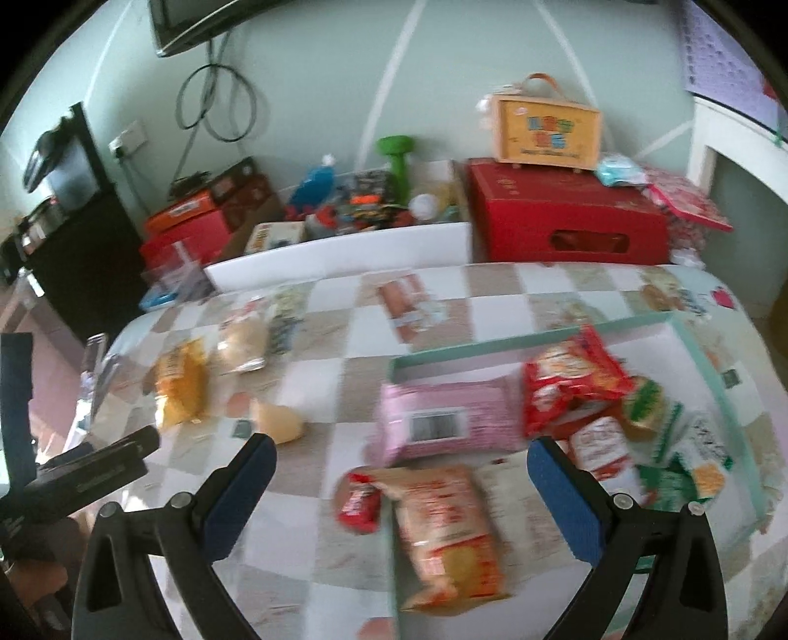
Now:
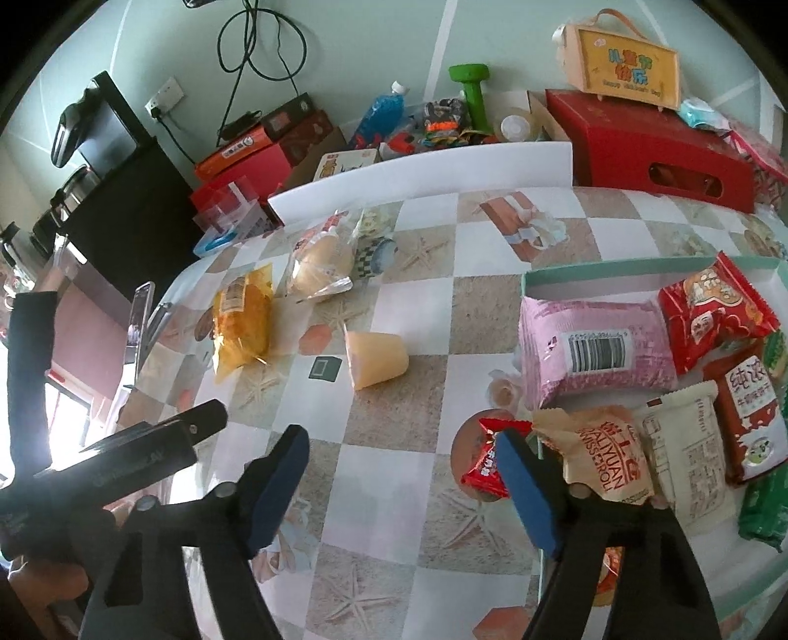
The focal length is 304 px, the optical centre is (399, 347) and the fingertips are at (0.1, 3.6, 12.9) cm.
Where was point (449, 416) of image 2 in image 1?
[331, 470]
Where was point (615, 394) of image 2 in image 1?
[463, 454]
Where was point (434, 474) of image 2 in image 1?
[319, 513]
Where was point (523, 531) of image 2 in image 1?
[385, 558]
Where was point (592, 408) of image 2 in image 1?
[439, 467]
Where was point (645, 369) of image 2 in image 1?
[484, 436]
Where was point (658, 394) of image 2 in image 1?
[504, 454]
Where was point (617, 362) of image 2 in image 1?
[453, 432]
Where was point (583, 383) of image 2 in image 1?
[422, 449]
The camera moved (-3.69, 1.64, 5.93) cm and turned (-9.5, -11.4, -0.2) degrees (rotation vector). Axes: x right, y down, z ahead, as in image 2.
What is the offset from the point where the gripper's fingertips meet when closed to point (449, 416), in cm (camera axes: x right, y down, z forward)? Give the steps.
In image 1: (331, 470)
Lens distortion: too large to triangulate
Depth by eye: about 17.6 cm
Right of the camera = (x - centre x) * depth / focal length = (449 - 399) * 17.6 / 304 = 2.9 cm
Down from the camera = (y - centre y) * depth / focal length = (416 - 347) * 17.6 / 304 = 4.0 cm
Offset = (right, down, depth) - fingertips = (2.9, 4.0, 17.6) - (0.1, 3.6, 12.9) = (2.8, 0.4, 4.7) cm
Between the fingers? no
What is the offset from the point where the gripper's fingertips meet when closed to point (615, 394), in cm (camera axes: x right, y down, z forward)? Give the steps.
In image 1: (463, 454)
Lens distortion: too large to triangulate
Depth by eye: about 13.4 cm
Right of the camera: about 11.9 cm
Down from the camera: about 2.6 cm
Offset = (right, down, depth) - fingertips = (11.9, 2.6, 13.4) - (0.1, 3.6, 12.9) = (11.8, -1.0, 0.5) cm
Between the fingers? no
